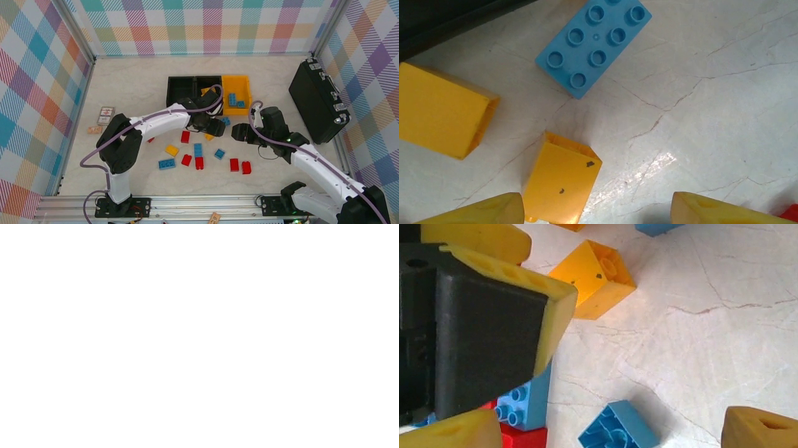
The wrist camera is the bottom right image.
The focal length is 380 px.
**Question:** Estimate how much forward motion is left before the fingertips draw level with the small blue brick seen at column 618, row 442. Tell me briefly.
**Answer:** It's 8.7 centimetres.

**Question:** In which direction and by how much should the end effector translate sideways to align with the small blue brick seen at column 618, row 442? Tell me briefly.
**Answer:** Should be 0.6 centimetres to the right.

